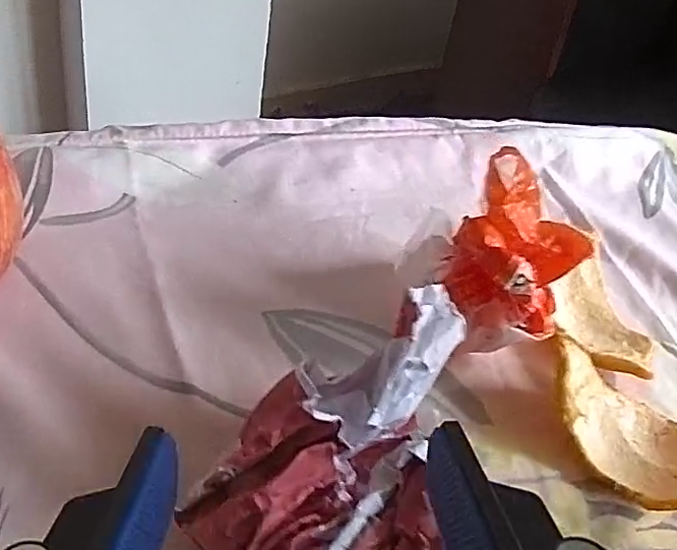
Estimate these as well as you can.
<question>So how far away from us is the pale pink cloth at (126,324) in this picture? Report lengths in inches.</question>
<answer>8.2</answer>
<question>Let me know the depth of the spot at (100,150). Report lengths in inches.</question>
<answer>10.0</answer>
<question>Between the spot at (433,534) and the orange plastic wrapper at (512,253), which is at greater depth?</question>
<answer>orange plastic wrapper at (512,253)</answer>
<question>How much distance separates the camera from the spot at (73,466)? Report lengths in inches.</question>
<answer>6.5</answer>
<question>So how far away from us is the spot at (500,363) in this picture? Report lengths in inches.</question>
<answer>8.9</answer>
